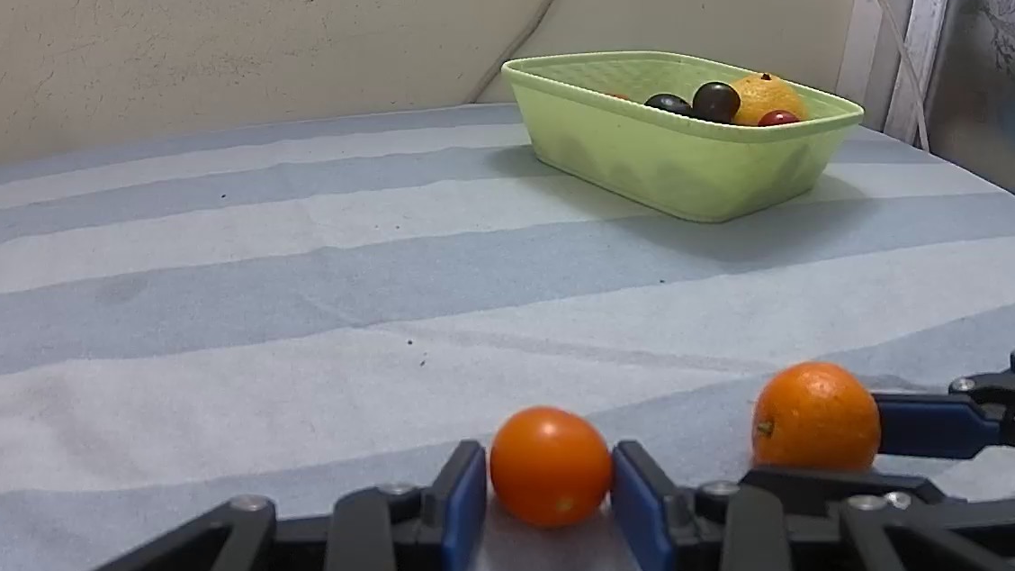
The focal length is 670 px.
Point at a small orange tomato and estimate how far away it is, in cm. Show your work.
Pixel: (549, 457)
Endpoints: (550, 407), (550, 527)
Size in the image = 527 - 407 = 120 px
True size ≈ 2.7 cm
Depth = focal length × true size / size in the image = 670 × 2.7 / 120 = 15.1 cm
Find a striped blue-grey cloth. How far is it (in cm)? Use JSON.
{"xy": [89, 348], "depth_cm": 19.3}
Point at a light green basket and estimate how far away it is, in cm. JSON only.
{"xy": [688, 168], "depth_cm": 29.9}
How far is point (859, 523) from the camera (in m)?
0.086
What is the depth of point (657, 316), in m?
0.244
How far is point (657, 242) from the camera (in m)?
0.296
